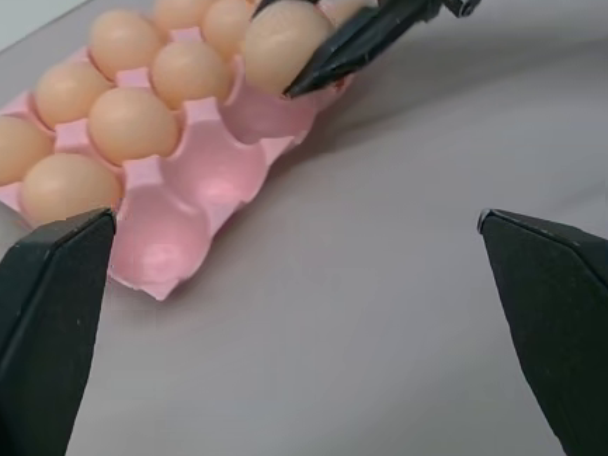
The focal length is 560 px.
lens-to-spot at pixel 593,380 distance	3.1 inches
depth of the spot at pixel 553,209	11.2 inches
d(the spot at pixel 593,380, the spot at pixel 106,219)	3.1 inches
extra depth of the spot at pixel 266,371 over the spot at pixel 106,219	5.0 inches
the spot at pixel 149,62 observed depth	11.0 inches
